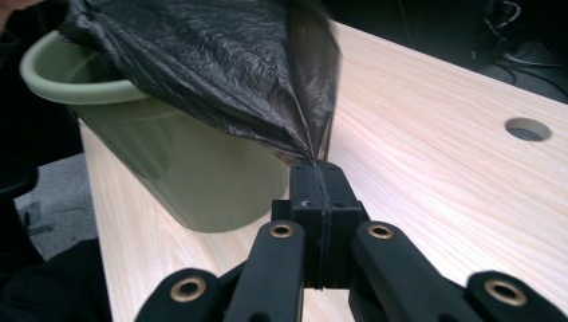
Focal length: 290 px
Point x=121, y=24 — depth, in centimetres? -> 17.9
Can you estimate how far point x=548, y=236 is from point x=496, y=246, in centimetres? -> 4.9
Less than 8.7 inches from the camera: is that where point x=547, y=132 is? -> No.
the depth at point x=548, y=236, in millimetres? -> 270
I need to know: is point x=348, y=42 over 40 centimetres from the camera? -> Yes.
